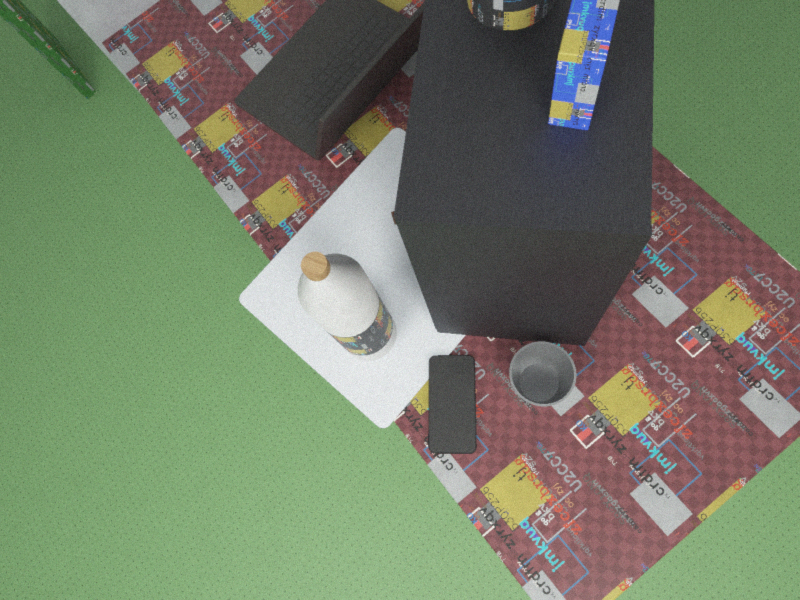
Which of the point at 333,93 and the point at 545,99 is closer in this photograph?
the point at 545,99

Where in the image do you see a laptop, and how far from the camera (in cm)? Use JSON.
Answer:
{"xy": [329, 71], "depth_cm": 110.7}

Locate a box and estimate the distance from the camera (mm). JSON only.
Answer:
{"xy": [581, 61], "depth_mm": 469}

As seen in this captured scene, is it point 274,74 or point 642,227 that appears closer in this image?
point 642,227

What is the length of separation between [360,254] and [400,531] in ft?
3.05

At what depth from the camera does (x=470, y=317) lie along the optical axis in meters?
0.83

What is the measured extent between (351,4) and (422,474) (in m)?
1.16

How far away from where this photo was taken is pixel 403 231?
574 millimetres

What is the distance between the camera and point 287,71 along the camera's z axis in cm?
112.2

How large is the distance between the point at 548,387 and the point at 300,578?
3.515ft

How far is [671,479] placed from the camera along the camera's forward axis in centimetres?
82.9

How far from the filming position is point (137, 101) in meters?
2.19

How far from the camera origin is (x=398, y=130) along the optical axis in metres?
1.06

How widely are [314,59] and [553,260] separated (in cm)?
73.6

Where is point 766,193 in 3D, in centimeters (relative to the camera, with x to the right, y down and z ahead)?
(105.8, -30.7, 174.0)

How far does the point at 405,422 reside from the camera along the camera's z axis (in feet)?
2.98

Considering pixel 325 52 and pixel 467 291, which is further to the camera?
pixel 325 52

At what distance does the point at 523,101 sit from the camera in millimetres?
570

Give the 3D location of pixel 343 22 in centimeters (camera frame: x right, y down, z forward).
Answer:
(-10.7, -52.4, 113.7)
